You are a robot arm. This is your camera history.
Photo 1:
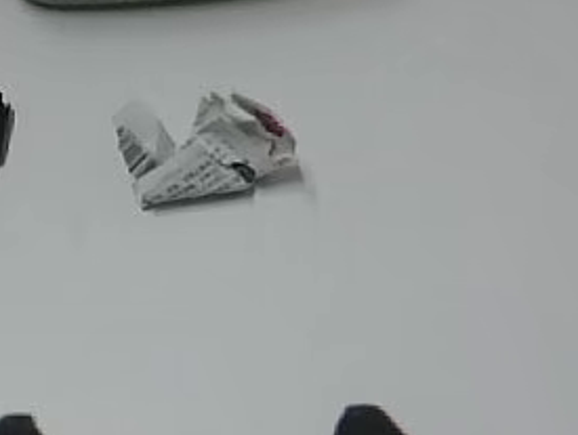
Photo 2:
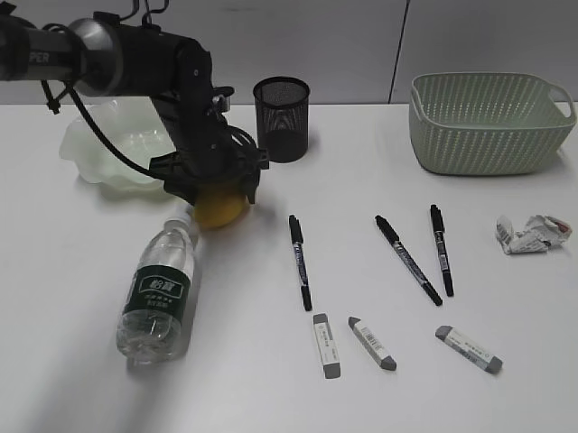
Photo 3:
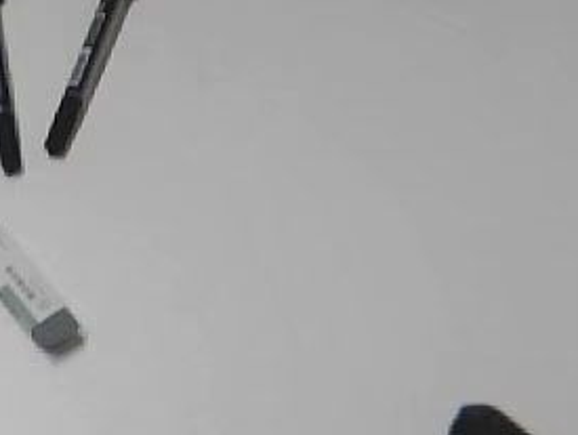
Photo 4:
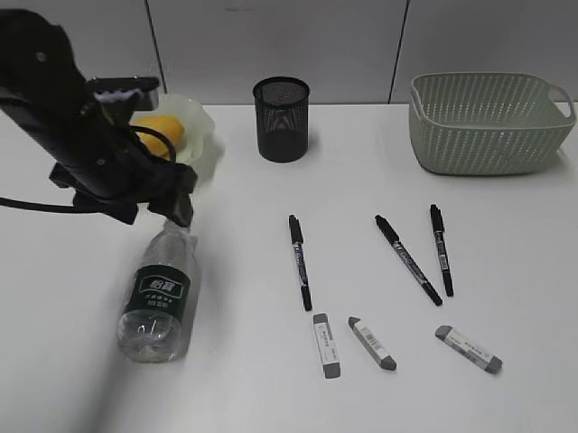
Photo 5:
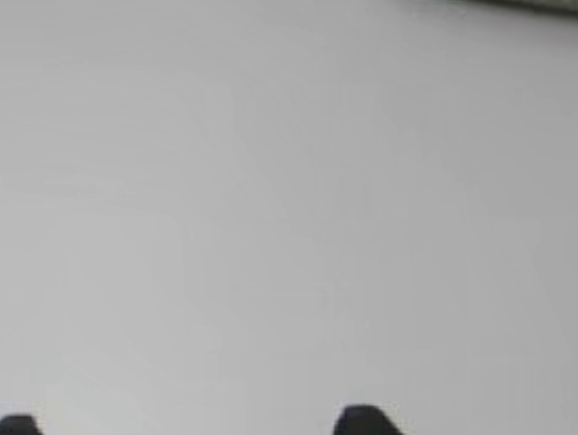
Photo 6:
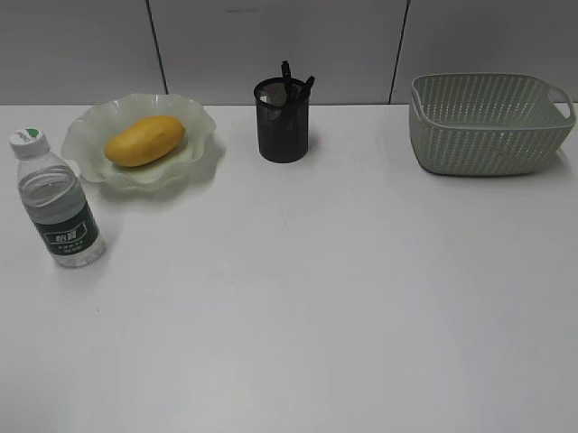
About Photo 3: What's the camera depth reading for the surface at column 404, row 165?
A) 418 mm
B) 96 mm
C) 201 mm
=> A
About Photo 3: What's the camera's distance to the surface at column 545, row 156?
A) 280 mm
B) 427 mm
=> B
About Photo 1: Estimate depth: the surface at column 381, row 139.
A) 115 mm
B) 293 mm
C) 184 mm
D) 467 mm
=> D
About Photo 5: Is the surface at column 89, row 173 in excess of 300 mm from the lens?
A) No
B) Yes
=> B
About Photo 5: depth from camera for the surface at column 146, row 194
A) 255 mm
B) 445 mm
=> B
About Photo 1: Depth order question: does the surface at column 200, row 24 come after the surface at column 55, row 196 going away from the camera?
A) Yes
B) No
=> A
